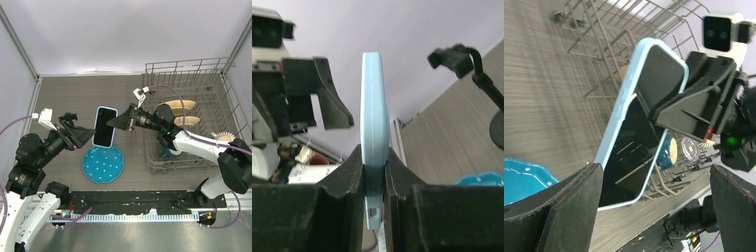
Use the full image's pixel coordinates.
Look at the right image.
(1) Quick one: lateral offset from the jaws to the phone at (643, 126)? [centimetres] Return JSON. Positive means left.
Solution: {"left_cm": 1.2}
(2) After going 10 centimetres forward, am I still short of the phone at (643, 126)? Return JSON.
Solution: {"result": false}
